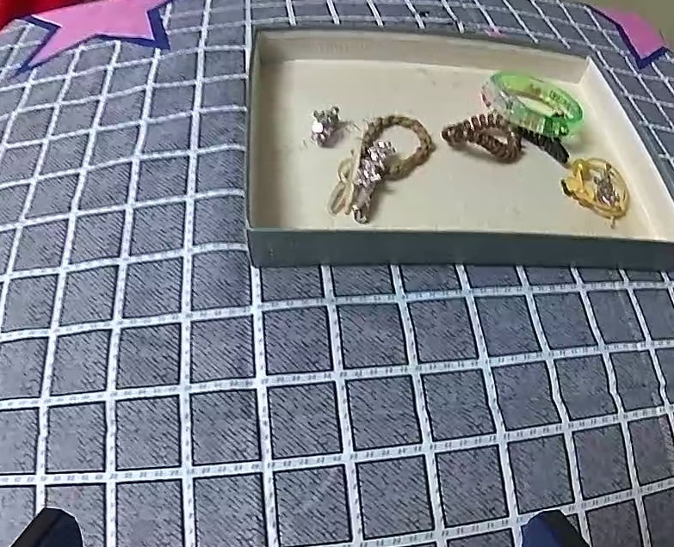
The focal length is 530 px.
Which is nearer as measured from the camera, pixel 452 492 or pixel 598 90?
pixel 452 492

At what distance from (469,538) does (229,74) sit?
1.194 feet

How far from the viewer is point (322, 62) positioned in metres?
0.41

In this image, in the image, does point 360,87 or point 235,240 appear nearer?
point 235,240

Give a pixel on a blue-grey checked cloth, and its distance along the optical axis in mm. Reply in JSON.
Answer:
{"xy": [208, 419], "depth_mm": 246}

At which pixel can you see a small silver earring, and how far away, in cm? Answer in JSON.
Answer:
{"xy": [325, 125], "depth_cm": 34.9}

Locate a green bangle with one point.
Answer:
(534,102)

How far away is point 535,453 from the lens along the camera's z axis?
246mm

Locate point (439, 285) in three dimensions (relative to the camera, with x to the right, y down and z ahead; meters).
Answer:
(0.058, 0.006, 0.298)

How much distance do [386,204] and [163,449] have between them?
0.19 meters

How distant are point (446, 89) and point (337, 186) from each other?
0.14 m

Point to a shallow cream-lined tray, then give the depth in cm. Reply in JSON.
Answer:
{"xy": [467, 251], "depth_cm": 29.5}

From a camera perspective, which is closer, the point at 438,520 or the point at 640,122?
the point at 438,520

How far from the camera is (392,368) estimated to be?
0.878 ft

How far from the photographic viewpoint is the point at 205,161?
341 mm

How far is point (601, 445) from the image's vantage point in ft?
0.82

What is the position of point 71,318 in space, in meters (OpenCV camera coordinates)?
(-0.149, 0.022, 0.272)

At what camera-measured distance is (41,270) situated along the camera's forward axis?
288 mm

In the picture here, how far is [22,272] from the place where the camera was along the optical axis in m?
0.29

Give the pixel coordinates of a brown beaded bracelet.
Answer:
(484, 137)

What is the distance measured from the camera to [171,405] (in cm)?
24.8

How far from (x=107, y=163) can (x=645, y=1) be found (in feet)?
3.12
